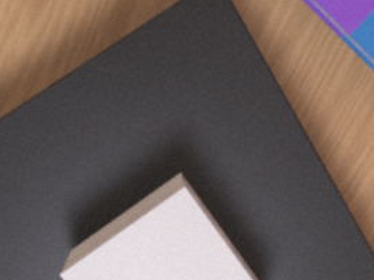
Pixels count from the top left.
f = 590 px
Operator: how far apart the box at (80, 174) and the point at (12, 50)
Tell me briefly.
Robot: Just about 2.2 inches.
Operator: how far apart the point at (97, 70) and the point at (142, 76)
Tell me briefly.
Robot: Just about 0.6 inches.
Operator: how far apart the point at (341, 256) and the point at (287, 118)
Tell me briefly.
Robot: Just about 2.0 inches.
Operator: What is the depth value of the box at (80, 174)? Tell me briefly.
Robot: Looks like 7.5 inches.
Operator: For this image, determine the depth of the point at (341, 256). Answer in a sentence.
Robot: Its depth is about 7.8 inches.
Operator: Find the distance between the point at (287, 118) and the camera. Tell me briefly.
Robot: Looks like 7.6 inches.
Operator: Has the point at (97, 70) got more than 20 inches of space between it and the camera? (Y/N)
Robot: N.
